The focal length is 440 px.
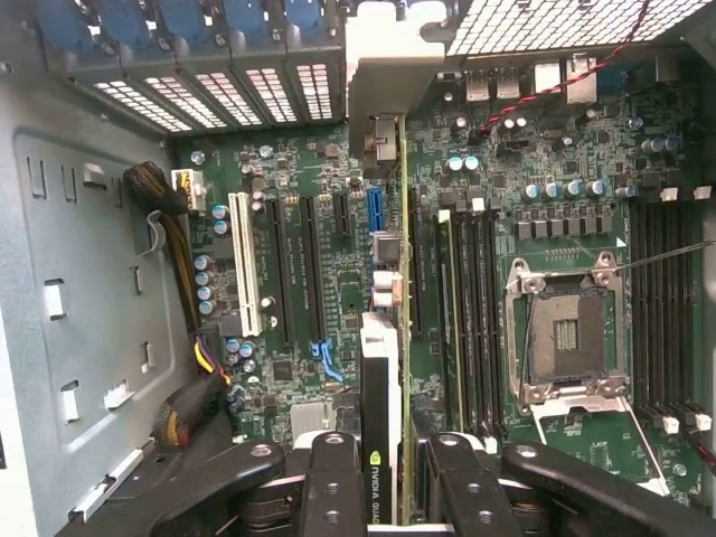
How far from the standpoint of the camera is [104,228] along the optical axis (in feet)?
0.631

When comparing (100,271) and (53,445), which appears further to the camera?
(100,271)

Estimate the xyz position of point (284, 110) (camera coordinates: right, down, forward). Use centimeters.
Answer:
(-3.8, -8.7, 23.3)

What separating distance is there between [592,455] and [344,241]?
0.716 feet

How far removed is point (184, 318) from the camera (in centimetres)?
27.1

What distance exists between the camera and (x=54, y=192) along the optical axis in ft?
0.527

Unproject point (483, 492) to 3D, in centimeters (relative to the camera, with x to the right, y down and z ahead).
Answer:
(2.4, 4.1, 8.2)

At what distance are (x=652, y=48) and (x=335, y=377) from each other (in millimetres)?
256

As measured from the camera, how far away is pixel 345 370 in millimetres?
282

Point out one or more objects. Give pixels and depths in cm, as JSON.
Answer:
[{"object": "gpu", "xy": [380, 370], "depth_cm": 12.9}, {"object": "motherboard", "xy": [559, 203], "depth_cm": 27.5}]

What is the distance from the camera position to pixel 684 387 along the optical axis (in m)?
0.282

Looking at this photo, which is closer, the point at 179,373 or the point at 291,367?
the point at 179,373

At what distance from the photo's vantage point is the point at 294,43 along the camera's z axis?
0.524 feet

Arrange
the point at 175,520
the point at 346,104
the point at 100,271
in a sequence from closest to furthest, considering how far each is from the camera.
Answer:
the point at 175,520 < the point at 100,271 < the point at 346,104

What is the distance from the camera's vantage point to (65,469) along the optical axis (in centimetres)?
15.3

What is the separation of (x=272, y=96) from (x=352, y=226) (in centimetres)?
9.3

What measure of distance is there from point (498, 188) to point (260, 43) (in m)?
0.171

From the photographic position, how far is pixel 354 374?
0.282 m
